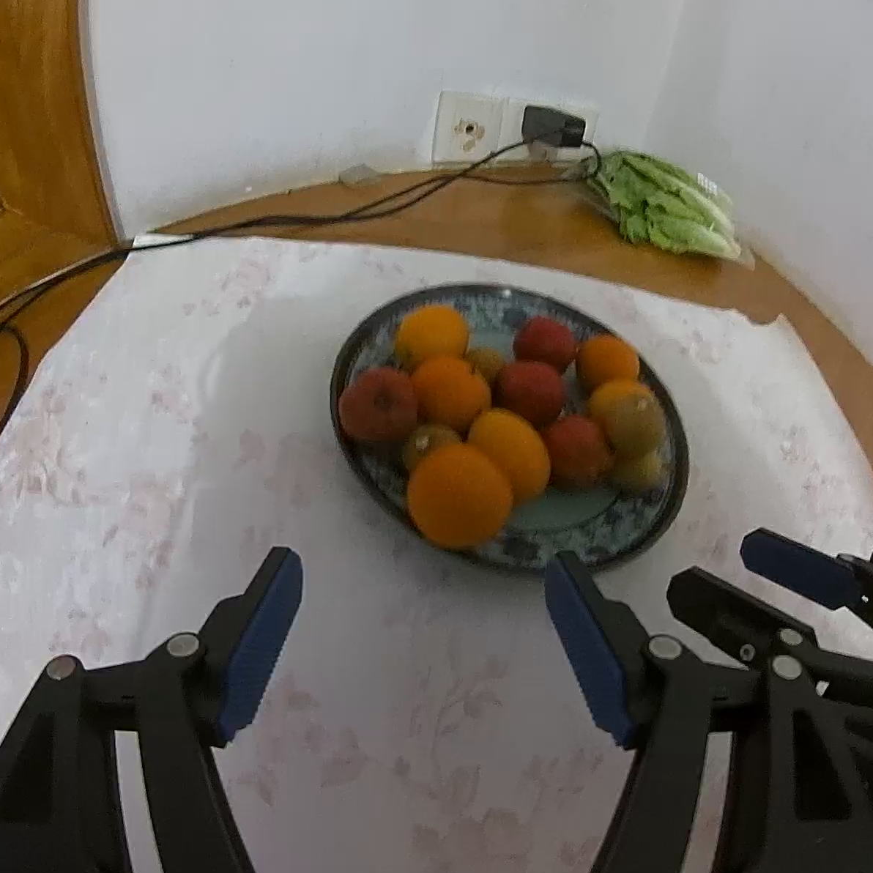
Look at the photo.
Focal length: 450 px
In reality, the round orange fruit at 458,496 is 1.4 in wide.
Out of the round orange fruit at 458,496 and the patterned plate at 608,526, closest to the camera is the round orange fruit.
A string stretched from the patterned plate at 608,526 to the round orange fruit at 458,496 would measure 3.2 in.
